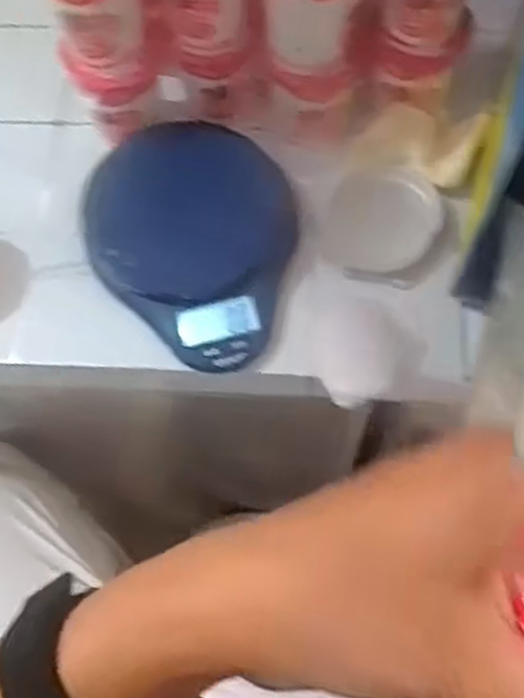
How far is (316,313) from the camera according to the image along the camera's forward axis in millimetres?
523

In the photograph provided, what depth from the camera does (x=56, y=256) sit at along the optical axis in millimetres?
552

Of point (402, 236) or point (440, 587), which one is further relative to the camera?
point (402, 236)

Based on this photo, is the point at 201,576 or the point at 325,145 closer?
the point at 201,576

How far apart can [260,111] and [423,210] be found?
0.465 feet

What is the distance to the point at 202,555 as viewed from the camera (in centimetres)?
24.0

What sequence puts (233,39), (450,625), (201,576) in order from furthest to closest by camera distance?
(233,39), (201,576), (450,625)

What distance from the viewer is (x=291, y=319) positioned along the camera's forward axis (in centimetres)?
52.2

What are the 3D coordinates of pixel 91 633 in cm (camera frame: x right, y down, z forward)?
(-5.2, 8.6, 24.5)

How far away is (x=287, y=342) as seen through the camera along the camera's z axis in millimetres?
518

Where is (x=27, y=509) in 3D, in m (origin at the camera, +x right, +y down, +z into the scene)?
(-0.210, 0.143, 0.715)

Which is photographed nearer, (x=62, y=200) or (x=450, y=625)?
(x=450, y=625)

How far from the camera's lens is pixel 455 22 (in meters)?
0.48

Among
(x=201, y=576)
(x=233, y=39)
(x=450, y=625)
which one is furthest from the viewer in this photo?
(x=233, y=39)

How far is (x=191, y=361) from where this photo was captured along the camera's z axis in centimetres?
50.7

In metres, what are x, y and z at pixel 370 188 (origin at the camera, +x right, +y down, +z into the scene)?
(0.075, -0.111, 0.542)

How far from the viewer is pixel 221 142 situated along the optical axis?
56.0 cm

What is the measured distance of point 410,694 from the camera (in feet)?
0.69

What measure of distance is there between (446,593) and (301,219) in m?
0.37

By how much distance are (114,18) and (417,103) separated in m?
0.22

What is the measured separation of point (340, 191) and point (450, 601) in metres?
0.38

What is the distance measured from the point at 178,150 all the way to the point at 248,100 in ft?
0.22
